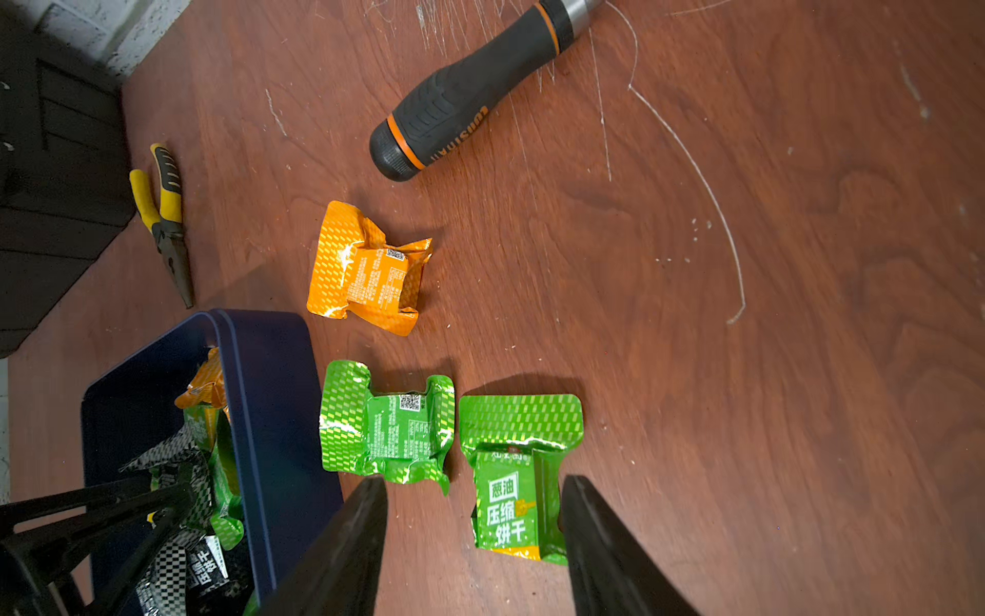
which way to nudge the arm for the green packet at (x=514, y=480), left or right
right
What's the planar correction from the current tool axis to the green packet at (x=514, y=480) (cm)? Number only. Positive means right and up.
(1.5, -5.0)
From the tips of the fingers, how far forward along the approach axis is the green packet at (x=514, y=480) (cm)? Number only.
4.6
